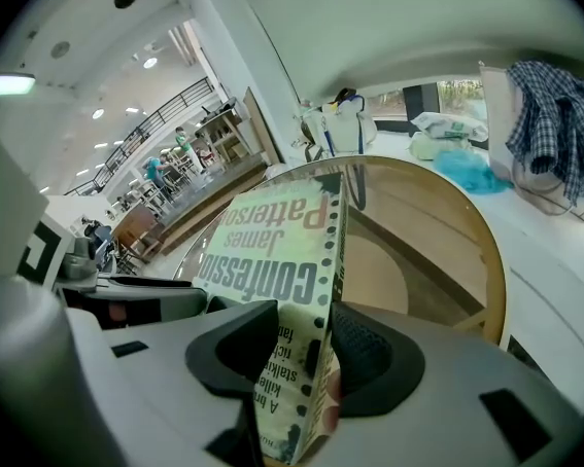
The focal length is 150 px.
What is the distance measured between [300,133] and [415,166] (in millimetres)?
1081

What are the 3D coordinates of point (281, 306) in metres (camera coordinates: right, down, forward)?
(-0.008, 0.052, 0.107)

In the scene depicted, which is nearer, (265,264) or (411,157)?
(265,264)

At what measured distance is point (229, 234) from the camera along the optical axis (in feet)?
0.515

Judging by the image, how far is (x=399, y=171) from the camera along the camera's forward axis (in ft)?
0.860

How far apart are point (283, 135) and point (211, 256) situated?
46.68 inches

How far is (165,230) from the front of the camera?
1.931 metres

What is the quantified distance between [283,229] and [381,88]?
0.647 m

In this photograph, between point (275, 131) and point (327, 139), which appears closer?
point (327, 139)

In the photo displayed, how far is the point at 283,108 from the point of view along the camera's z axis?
0.938m

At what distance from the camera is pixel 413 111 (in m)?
0.332

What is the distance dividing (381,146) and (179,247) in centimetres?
220.8

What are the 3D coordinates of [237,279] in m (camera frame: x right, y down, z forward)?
(-0.048, 0.040, 0.130)

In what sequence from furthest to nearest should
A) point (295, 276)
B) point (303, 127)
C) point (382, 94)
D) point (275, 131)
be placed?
point (275, 131), point (303, 127), point (382, 94), point (295, 276)

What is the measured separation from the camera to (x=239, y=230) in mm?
152

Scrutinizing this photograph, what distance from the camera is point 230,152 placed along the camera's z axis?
278.6 centimetres

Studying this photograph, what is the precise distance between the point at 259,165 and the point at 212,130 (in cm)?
110.9

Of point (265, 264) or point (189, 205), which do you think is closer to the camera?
point (265, 264)

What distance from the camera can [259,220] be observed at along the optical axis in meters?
0.148

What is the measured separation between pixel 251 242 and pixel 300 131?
1216 millimetres

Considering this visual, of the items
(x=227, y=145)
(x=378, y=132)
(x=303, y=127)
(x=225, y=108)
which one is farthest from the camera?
(x=227, y=145)

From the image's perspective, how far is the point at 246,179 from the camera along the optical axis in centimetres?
196.0

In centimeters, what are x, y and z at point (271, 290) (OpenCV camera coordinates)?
(-1.6, 4.3, 11.4)
